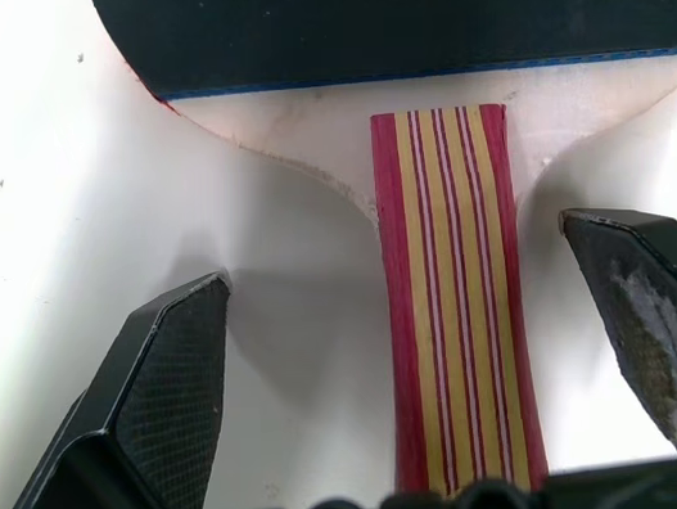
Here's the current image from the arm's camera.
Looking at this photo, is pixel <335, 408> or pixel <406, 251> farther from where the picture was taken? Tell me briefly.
Between pixel <335, 408> and pixel <406, 251>, the object deeper in the scene is pixel <335, 408>.
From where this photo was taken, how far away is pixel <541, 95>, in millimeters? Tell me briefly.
Pixel <541, 95> appears at a camera distance of 98 mm.
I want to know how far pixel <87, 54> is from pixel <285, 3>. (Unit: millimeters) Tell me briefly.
The distance separating pixel <87, 54> and pixel <285, 3> is roughly 51 mm.
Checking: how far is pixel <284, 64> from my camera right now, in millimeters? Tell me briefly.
The distance between the lens and pixel <284, 64> is 96 mm.
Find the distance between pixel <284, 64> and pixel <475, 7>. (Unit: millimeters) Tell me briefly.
A string stretched from pixel <284, 64> to pixel <475, 7> would measure 38 mm.
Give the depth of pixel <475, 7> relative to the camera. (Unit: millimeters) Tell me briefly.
The z-distance from the camera to pixel <475, 7> is 94 mm.
